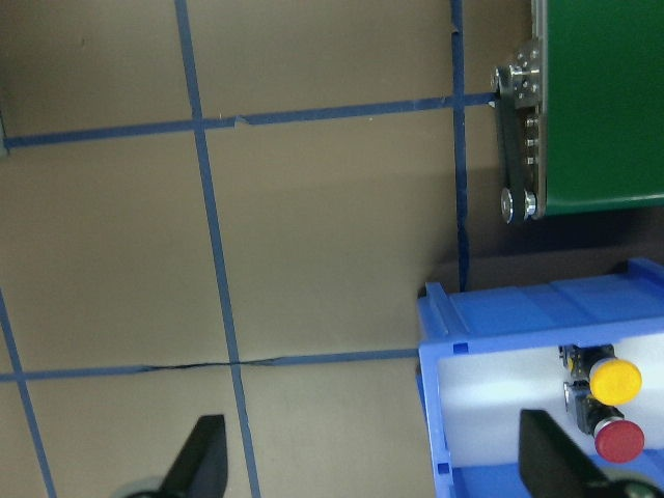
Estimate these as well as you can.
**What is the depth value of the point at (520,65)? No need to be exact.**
386 mm

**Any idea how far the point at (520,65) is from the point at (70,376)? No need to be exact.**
536 mm

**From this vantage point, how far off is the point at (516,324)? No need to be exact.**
365 mm

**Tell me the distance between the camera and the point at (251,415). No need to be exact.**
513 mm

